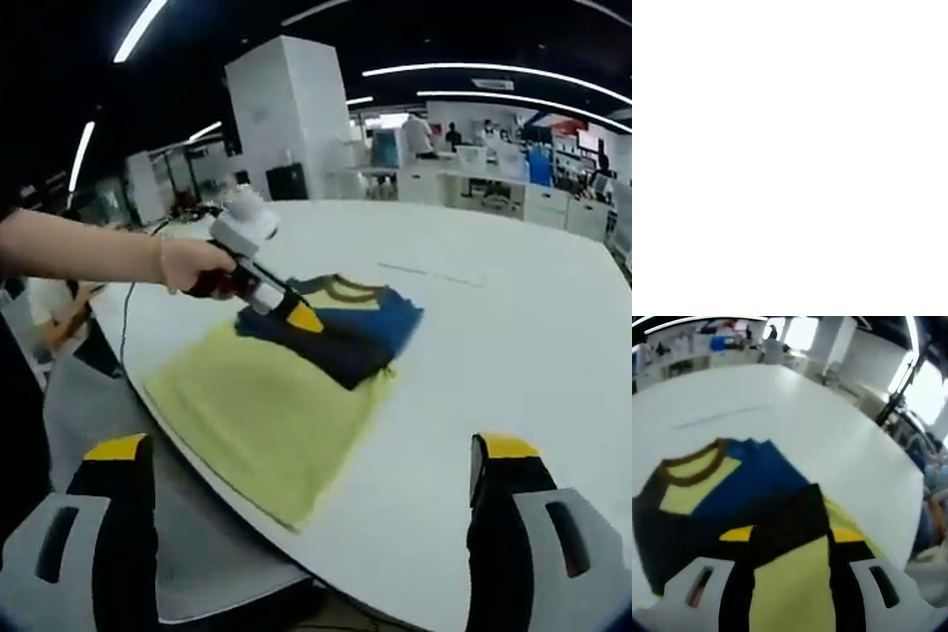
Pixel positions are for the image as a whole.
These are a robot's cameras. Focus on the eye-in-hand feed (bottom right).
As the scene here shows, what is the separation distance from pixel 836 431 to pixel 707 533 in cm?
40.0

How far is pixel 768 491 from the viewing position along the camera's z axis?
214 millimetres

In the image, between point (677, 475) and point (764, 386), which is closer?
point (677, 475)

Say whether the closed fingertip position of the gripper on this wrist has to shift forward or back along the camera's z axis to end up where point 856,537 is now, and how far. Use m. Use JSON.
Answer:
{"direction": "back", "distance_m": 0.040}

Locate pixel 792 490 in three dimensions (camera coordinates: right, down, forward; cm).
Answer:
(0.4, 2.7, 22.4)

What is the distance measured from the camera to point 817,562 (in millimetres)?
168

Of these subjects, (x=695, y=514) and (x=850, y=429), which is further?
(x=850, y=429)

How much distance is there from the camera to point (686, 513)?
0.155 metres

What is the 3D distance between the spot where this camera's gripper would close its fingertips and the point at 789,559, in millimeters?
75

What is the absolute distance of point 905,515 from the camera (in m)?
0.263

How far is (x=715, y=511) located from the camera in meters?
0.172

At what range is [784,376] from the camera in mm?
643

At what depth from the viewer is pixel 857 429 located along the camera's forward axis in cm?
44.4

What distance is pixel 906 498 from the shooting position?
30.2cm

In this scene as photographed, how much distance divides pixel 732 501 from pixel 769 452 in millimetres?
118

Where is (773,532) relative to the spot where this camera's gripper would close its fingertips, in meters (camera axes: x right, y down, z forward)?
(-0.020, 0.031, 0.053)

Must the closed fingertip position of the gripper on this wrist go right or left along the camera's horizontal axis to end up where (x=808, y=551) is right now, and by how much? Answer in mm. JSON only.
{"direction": "right", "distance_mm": 29}

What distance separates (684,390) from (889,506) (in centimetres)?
76.6

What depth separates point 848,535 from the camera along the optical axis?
0.090 metres

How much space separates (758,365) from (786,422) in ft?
2.364

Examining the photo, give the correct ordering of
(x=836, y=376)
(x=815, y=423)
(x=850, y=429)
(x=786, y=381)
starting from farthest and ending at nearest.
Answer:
1. (x=836, y=376)
2. (x=786, y=381)
3. (x=850, y=429)
4. (x=815, y=423)

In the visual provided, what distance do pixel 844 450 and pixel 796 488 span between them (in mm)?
191

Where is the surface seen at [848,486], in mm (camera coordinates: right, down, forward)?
(120, 25, 271)

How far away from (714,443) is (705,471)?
0.213ft

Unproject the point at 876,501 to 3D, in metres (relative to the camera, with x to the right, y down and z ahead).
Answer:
(0.190, 0.062, 0.265)

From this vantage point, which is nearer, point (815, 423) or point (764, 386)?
point (815, 423)

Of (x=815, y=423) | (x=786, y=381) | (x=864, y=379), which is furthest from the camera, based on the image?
(x=864, y=379)
